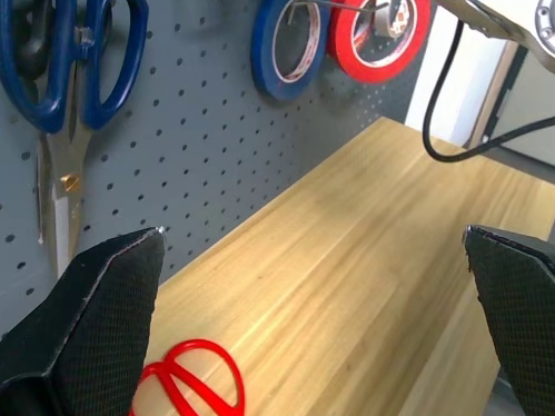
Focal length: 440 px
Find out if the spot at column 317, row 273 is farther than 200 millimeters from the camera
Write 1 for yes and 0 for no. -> 1
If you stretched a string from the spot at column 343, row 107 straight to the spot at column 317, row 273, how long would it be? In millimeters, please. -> 241 millimeters
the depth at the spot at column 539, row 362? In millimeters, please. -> 75 millimeters
